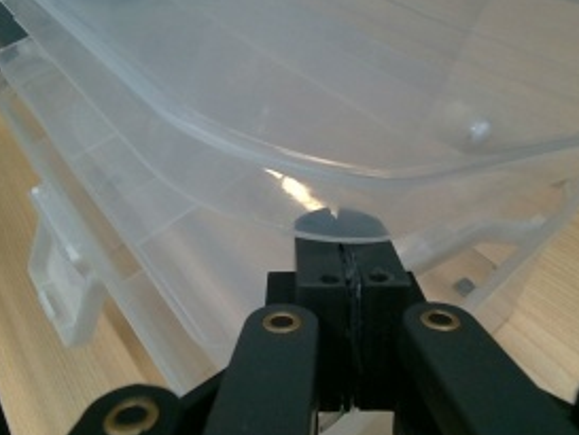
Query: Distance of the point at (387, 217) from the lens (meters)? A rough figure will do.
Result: 0.10 m.
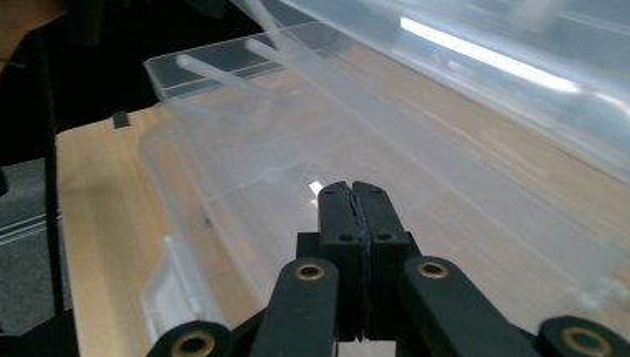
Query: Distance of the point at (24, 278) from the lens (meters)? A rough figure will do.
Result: 1.10 m.
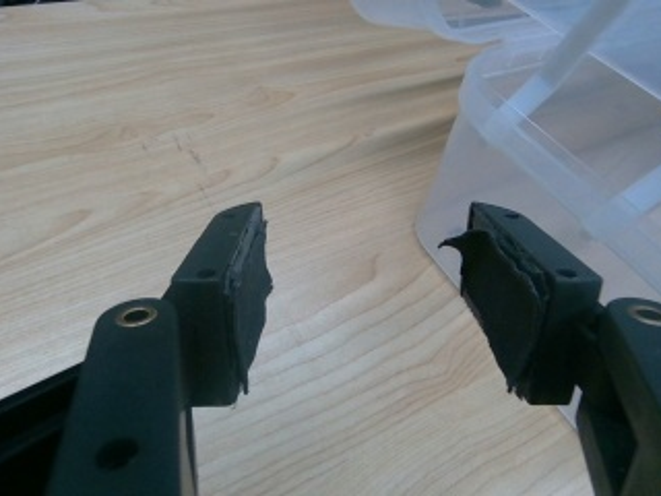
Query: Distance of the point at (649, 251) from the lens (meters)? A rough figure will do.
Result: 0.15 m.
